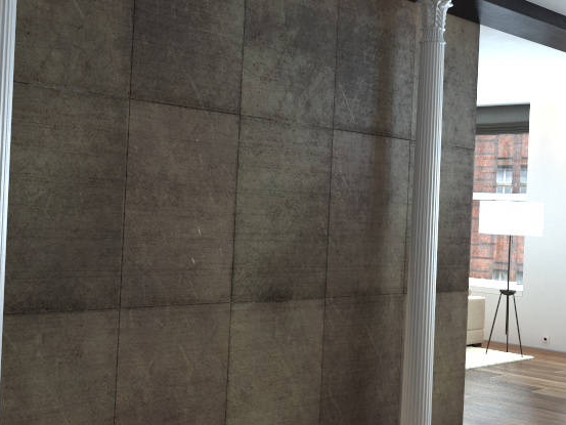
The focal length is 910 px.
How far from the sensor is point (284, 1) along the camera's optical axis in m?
5.06

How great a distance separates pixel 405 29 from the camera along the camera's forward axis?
5867 mm

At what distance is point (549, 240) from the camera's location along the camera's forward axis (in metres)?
10.8

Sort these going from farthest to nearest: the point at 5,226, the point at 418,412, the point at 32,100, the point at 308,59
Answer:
the point at 418,412 → the point at 308,59 → the point at 32,100 → the point at 5,226

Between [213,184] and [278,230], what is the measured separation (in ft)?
1.82

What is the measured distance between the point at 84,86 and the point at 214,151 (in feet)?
2.75

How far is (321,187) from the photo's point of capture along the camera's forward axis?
5.34m

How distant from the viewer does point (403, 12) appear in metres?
5.84

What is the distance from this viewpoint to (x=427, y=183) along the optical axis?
18.4 ft

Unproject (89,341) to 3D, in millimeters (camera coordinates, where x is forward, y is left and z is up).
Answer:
(4227, 898, -598)

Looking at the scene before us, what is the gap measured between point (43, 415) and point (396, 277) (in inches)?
102

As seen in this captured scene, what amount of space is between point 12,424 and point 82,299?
0.62 metres

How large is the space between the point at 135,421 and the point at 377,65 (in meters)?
2.64

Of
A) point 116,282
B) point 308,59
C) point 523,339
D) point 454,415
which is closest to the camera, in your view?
point 116,282

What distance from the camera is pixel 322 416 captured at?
5413 mm

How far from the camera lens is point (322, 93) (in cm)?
532

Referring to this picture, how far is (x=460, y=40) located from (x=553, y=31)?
2.50ft

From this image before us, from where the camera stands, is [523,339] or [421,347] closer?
[421,347]

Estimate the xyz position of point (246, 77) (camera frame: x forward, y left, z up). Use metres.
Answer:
(4.88, 0.20, 0.73)

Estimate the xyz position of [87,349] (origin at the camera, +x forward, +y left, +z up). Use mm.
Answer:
(4224, 907, -636)

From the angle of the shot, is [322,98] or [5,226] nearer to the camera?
[5,226]

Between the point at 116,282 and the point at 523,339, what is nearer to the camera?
the point at 116,282

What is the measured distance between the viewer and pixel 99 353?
4.27 metres
